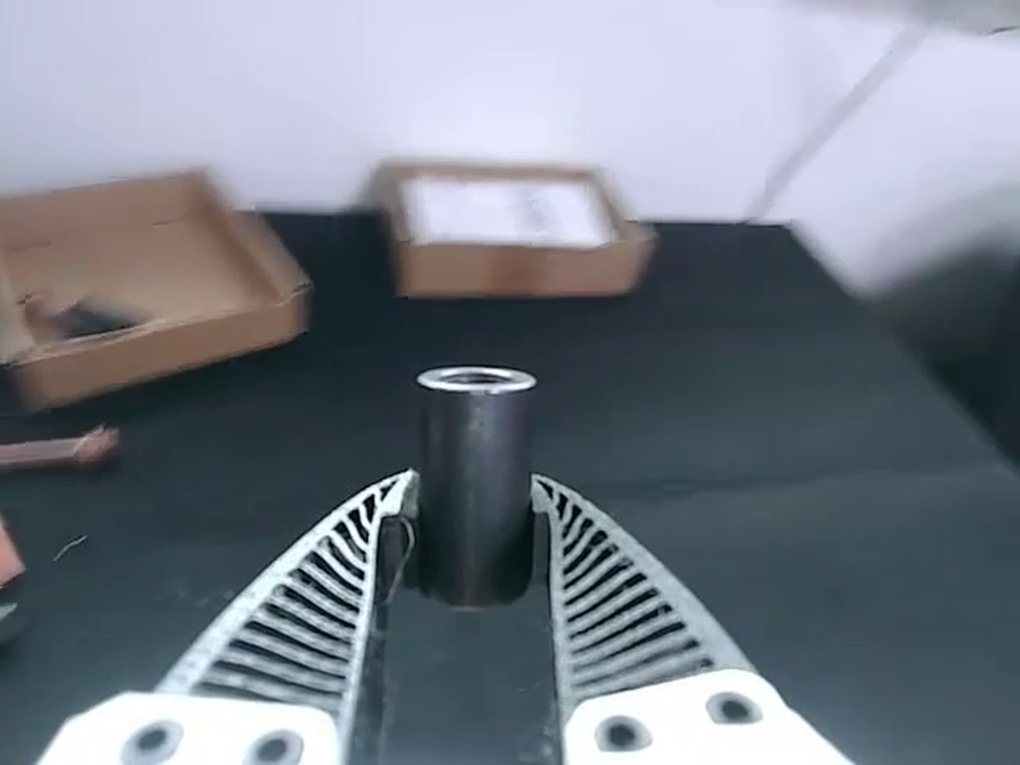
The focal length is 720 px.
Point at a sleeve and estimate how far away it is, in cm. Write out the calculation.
Pixel: (477, 456)
Edge pixels: (419, 484), (531, 490)
Size in pixels = sqrt((531 - 419)^2 + (490 - 484)^2) = 112 px
Actual size ≈ 2.0 cm
Distance = focal length * actual size / size in pixels = 720 * 2.0 / 112 = 12.9 cm
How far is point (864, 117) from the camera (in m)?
0.66
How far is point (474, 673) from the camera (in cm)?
34.7
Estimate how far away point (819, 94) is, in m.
0.63
